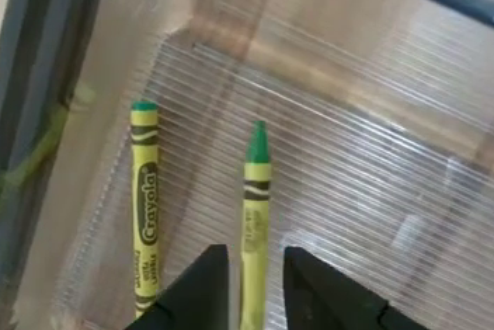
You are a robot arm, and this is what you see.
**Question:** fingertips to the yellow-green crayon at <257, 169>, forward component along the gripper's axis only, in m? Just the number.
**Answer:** 0.044

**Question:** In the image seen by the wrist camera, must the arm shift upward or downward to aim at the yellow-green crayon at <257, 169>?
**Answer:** up

